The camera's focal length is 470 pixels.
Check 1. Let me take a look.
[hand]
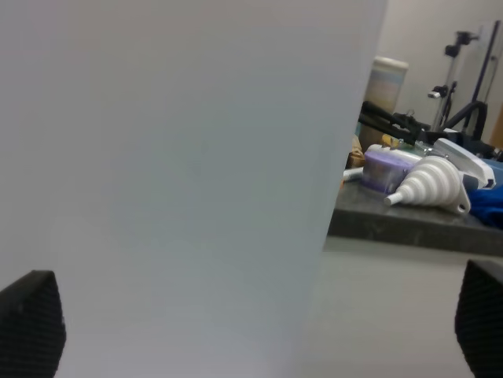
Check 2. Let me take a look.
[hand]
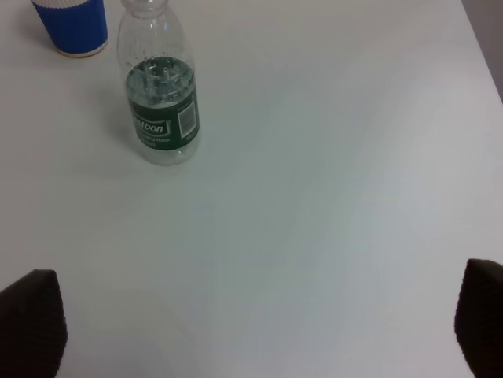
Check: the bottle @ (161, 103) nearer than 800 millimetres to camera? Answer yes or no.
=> Yes
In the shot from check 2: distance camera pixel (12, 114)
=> 485 millimetres
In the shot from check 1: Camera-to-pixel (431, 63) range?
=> 3153 millimetres
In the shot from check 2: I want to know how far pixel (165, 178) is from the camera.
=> 440 millimetres
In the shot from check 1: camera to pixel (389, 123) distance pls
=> 1006 millimetres
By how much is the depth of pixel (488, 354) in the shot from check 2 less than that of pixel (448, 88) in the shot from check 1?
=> 3041 millimetres
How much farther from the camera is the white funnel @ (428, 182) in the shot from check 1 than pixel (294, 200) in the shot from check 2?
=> 348 millimetres
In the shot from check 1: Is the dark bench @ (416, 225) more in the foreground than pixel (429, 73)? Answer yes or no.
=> Yes
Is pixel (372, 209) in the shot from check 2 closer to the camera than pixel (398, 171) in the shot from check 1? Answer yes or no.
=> Yes
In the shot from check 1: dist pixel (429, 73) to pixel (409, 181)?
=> 2670 millimetres
